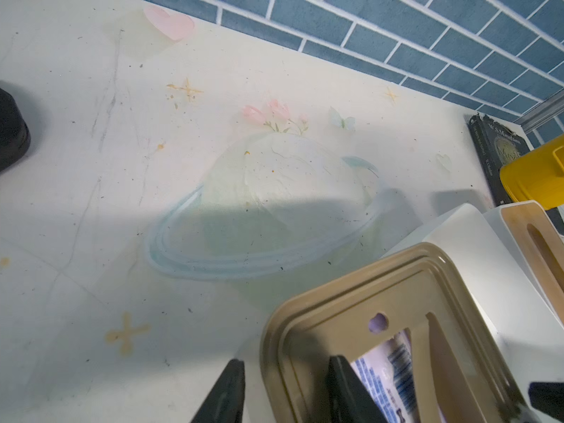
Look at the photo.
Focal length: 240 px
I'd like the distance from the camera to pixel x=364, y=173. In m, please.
~0.302 metres
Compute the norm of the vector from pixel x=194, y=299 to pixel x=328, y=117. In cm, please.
~26.1 centimetres
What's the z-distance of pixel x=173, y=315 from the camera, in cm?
~16.4 centimetres
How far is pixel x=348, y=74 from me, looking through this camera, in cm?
~38.2 centimetres
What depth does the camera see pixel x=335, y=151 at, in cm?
~29.8 centimetres
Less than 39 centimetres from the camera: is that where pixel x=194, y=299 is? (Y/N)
Y
